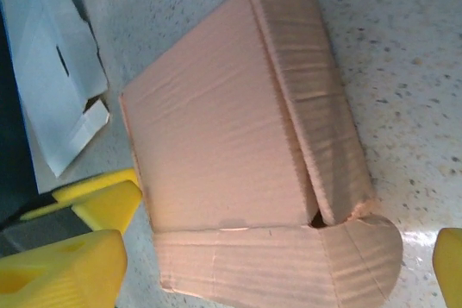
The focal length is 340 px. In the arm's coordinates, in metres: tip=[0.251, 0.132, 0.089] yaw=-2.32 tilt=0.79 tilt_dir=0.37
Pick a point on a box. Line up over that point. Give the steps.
Box: pixel (248, 154)
Spot straight below the gripper: (398, 177)
Gap right in the image ≈ -0.048 m
Gap up in the image ≈ 0.011 m
Image right, in the arm's axes = (cos(yaw), sin(yaw)) = (cos(-2.32), sin(-2.32)) = (-0.681, -0.732)
Image up, in the arm's axes = (-sin(yaw), cos(yaw)) = (0.732, -0.681)
Move = gap right × image right + gap up × image up = -0.048 × (-0.681, -0.732) + 0.011 × (0.732, -0.681) = (0.041, 0.028) m
Goal = tip + move = (0.251, 0.132) + (0.041, 0.028) = (0.292, 0.160) m
Distance to move = √(0.041² + 0.028²) = 0.050 m
Lined up already (within 0.02 m)? 0.050 ≥ 0.02, so no
